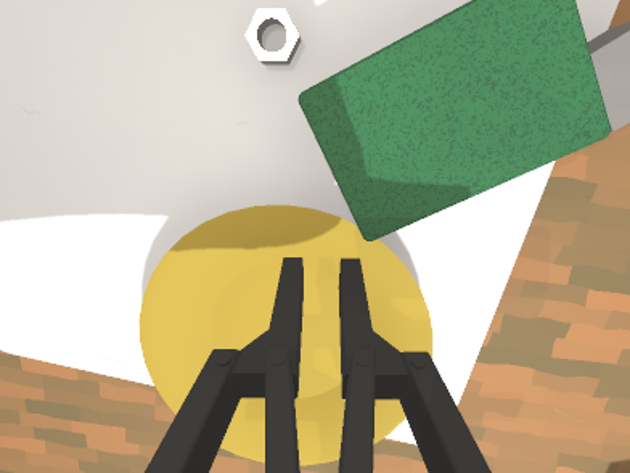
Of the two, the plate at <235, 308> and the sponge at <460, 103>, the one nearest the camera is the sponge.
The distance of the sponge at <460, 103> from the plate at <235, 308> is about 142 mm.
The range from the camera to the nut at <262, 24> is 158 mm.
The distance from the camera to the surface at <15, 65> is 177 mm.
The depth of the surface at <298, 129> is 175 mm.
Comparing the surface at <235, 290> with the surface at <426, 5>, the object at greater depth is the surface at <235, 290>.
